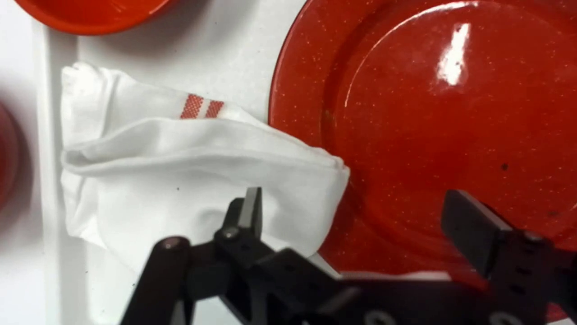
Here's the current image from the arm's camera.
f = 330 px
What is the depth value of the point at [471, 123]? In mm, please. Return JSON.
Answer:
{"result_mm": 217}
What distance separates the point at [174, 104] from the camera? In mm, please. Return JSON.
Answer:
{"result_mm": 219}
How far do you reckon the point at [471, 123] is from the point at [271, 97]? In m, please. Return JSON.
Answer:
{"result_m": 0.132}
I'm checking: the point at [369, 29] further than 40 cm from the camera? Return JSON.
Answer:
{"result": false}
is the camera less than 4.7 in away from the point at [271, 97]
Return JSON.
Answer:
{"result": false}
